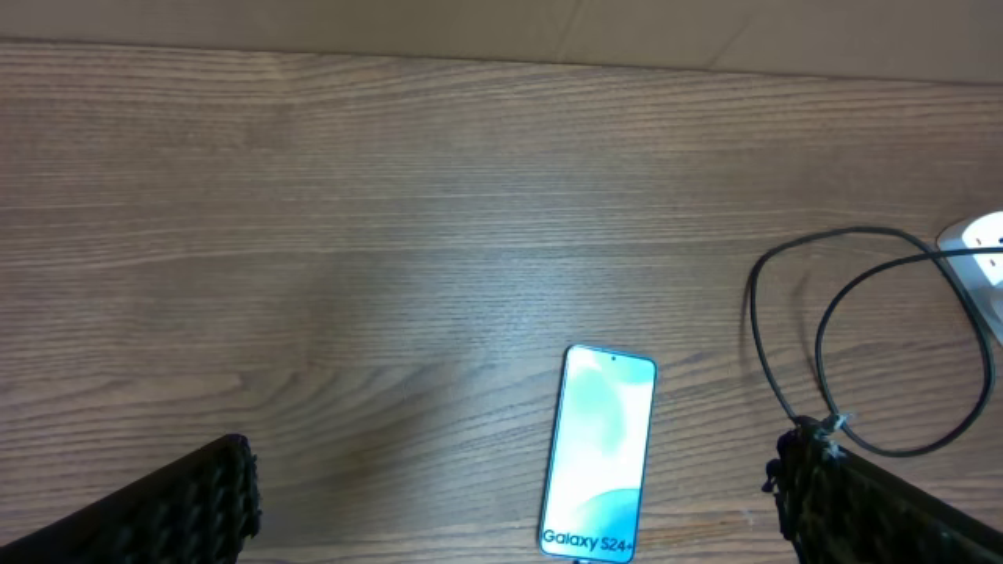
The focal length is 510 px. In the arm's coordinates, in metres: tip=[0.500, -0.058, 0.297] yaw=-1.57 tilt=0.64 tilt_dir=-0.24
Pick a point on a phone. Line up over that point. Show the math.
Phone: at (590, 517)
Where the gripper would land: (429, 391)
Error right in the picture ≈ 0.124 m
Error up in the picture ≈ -0.093 m
Picture right, in the arm's axes = (cos(yaw), sin(yaw)) = (cos(-1.57), sin(-1.57)) = (0.001, -1.000)
Picture up, in the arm's axes = (-sin(yaw), cos(yaw)) = (1.000, 0.001)
Move = error right × picture right + error up × picture up = 0.124 × (0.001, -1.000) + (-0.093) × (1.000, 0.001) = (-0.093, -0.124) m
Goal = tip + move = (0.500, -0.058) + (-0.093, -0.124) = (0.407, -0.182) m
Length of the move = √((-0.093)² + (-0.124)²) = 0.155 m
Lined up already (within 0.02 m)? 0.155 ≥ 0.02, so no
